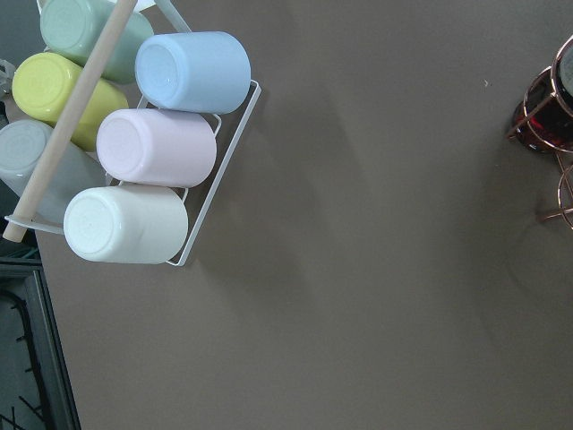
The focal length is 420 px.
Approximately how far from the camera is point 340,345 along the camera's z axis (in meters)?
0.428

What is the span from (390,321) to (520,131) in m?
0.226

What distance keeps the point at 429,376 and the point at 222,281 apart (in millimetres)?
233

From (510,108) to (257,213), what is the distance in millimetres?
290

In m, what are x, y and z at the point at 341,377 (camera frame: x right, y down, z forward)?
(0.055, 0.162, 0.423)

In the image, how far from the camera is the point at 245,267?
45.9cm

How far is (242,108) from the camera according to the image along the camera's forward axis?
0.487 m

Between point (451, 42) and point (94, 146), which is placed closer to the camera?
point (94, 146)

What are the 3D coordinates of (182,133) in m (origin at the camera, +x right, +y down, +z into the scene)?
(-0.089, -0.072, 0.354)

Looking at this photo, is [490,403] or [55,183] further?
[490,403]

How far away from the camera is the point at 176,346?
1.505 feet

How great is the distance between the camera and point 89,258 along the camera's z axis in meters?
0.322

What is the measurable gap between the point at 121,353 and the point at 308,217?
0.260 meters

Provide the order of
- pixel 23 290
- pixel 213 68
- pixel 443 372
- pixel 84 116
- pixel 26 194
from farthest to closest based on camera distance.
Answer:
pixel 23 290, pixel 443 372, pixel 84 116, pixel 213 68, pixel 26 194

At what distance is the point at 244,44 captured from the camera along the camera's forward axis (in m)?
0.501

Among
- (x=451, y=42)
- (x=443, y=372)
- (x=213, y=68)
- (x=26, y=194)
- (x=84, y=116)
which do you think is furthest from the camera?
(x=451, y=42)

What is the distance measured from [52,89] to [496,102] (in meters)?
0.425

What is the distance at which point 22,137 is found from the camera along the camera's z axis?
0.344 meters

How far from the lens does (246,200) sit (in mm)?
471

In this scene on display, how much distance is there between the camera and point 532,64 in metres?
0.436

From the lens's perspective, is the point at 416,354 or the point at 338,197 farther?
the point at 338,197

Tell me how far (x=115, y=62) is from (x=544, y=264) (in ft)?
1.495

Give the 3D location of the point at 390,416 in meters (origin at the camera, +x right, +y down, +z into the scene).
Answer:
(0.102, 0.195, 0.409)
